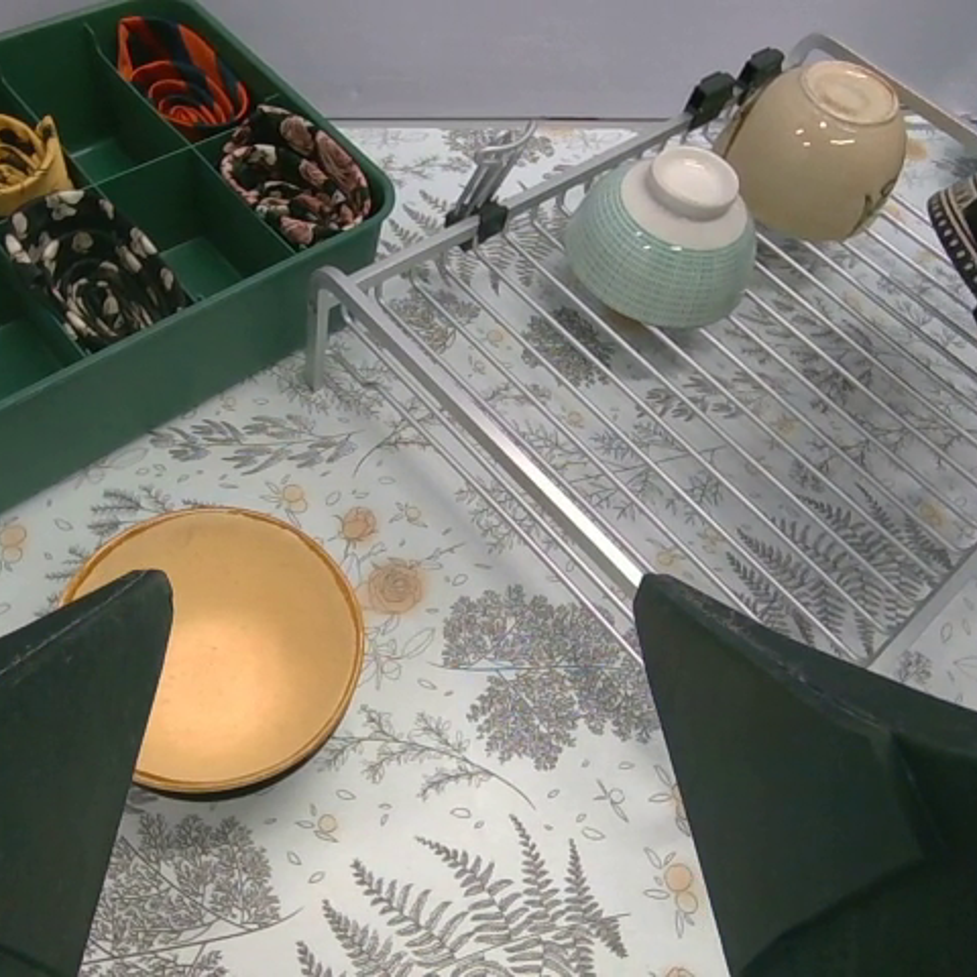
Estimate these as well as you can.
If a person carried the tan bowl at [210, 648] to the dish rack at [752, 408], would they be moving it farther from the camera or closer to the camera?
farther
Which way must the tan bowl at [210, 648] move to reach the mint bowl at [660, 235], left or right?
right
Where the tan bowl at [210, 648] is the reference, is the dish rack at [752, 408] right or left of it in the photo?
right
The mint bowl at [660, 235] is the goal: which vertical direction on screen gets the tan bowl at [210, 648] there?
up
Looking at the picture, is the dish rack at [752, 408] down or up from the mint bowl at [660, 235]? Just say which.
down
